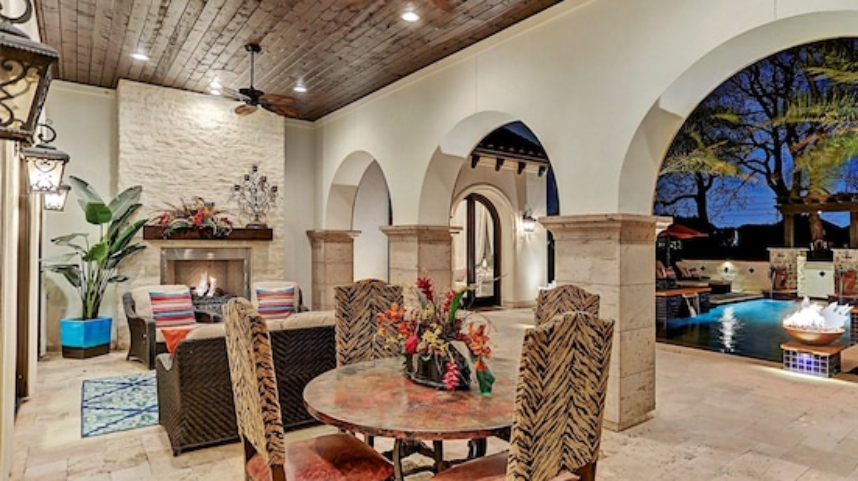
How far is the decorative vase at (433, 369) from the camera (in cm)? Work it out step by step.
Edge pixels: (404, 365), (470, 365)
Physical size ≈ 32.7 cm
Apparent size = 470 - 404 = 66 px
Focal length ≈ 500 px
Distance = focal length * physical size / apparent size = 500 * 32.7 / 66 = 247.7 cm
